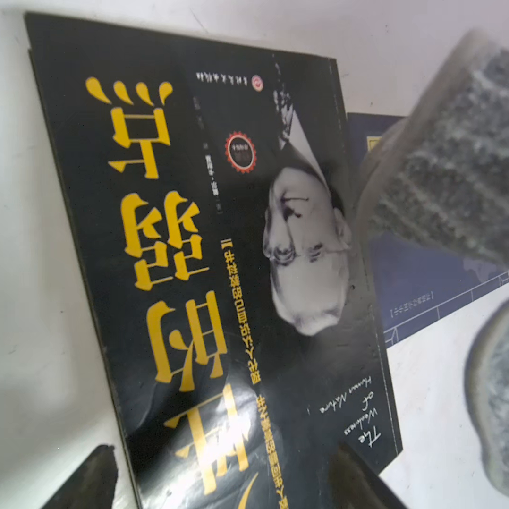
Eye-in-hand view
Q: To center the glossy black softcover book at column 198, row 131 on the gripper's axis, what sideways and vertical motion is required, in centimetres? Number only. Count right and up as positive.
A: -1.2, 8.0
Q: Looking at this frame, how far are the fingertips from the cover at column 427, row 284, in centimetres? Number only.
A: 18.9
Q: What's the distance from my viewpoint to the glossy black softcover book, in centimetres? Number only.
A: 13.4
